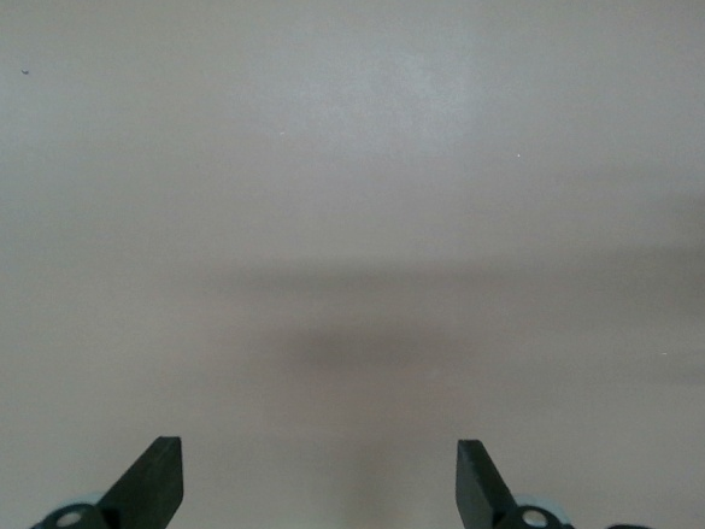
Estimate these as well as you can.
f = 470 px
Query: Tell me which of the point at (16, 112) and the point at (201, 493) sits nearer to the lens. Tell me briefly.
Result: Should be the point at (16, 112).
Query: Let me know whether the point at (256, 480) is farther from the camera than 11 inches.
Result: Yes.
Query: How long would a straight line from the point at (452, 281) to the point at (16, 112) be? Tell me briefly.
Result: Estimated: 22.1 inches.
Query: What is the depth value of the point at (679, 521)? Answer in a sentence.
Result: I'd estimate 23.8 inches.
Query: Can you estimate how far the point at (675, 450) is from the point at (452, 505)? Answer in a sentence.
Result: That's roughly 11.5 inches.
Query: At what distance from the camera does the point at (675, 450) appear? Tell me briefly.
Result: 23.1 inches from the camera.
